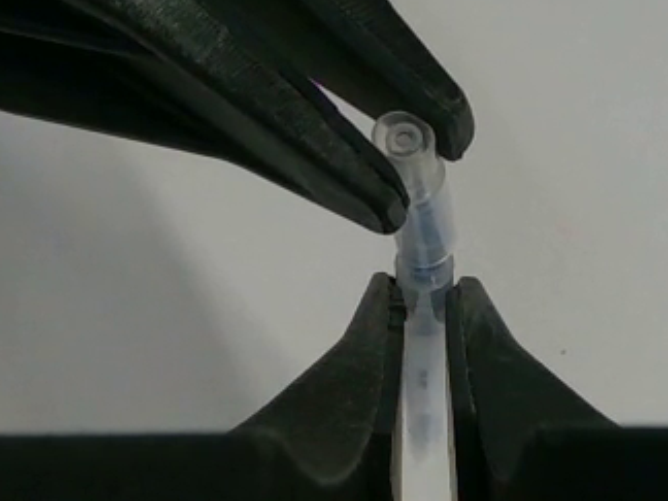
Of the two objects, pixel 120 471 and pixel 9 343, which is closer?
pixel 120 471

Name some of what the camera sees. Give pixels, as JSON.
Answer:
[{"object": "clear bluish pen", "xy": [423, 229]}]

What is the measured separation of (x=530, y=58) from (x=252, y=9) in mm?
390

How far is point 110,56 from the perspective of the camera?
122 millimetres

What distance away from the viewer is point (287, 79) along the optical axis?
0.093 metres

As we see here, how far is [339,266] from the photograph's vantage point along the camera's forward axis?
1.340 feet

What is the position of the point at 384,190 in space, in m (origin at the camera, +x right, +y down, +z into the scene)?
(0.006, -0.008, 0.102)

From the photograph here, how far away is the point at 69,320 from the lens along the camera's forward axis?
1.312 feet

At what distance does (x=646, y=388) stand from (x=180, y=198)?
249 millimetres

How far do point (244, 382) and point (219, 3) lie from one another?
0.311m

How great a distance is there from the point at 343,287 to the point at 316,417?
317 mm

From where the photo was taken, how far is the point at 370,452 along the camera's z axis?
75 mm

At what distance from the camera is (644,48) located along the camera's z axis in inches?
18.14

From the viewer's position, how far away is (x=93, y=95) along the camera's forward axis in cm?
12.5

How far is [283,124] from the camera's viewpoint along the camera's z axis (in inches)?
3.75

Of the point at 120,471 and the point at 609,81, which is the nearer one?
the point at 120,471

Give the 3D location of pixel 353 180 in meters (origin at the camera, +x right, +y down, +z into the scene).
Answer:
(0.003, -0.009, 0.100)

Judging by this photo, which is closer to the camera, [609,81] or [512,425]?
[512,425]
